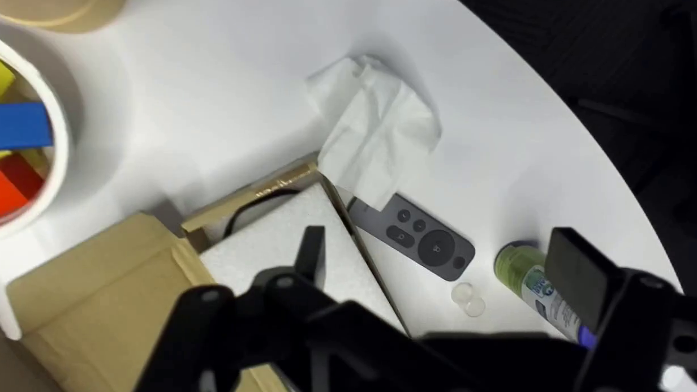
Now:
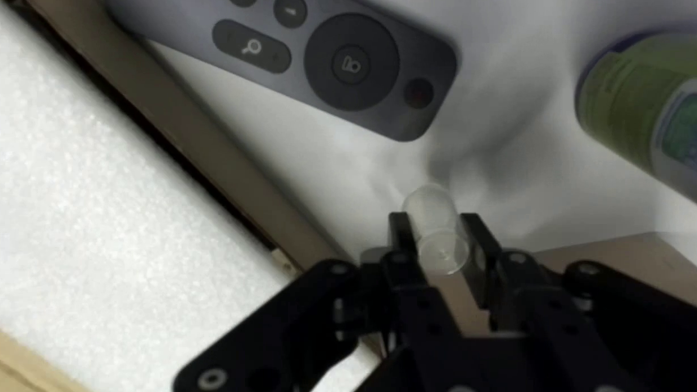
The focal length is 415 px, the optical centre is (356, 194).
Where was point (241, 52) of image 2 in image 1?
[395, 238]
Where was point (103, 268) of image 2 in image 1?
hidden
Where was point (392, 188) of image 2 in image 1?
[438, 301]
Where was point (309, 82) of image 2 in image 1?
[418, 253]
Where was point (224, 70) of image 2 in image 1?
[383, 242]
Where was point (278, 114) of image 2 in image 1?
[399, 263]
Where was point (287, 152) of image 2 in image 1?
[398, 280]
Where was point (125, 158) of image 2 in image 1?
[368, 281]
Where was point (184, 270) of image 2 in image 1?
hidden
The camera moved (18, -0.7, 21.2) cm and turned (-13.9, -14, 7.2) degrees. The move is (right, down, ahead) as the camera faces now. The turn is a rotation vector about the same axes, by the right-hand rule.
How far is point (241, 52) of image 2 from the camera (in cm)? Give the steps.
Same point in image 1: (395, 238)
Lens distortion: small
Without the rotation = (395, 238) rotated by (13.9, 14, -7.2) degrees = (502, 124)
Parallax in x = 502 − 241 = 261 px
Pixels from centre = 502 − 356 = 146 px
Depth = (focal length × move right − pixels from centre × move ahead) / parallax = (415 × 18 − 146 × 21.2) / 261 = (7470 − 3095.2) / 261 = 4374.8 / 261 = 16.8 cm
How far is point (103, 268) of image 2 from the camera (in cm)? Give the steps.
Same point in image 1: hidden, so can't triangulate
Depth by eye ≈ 15.9 cm
